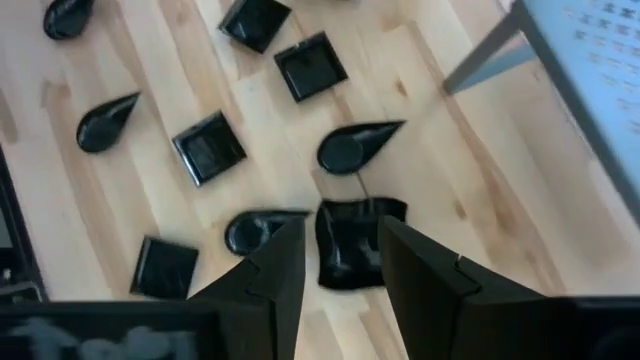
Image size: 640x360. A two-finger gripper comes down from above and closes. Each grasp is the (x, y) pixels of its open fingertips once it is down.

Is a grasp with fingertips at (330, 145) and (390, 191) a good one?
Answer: No

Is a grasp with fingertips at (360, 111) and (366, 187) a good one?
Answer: Yes

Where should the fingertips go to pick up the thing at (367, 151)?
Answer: [[357, 117], [362, 182]]

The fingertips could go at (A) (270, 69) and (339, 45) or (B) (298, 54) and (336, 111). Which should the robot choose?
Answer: A

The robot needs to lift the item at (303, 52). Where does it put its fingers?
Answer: [[276, 86], [344, 53]]

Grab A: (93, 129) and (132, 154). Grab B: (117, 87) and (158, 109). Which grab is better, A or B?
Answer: B

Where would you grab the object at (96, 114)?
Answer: [[118, 91], [140, 128]]

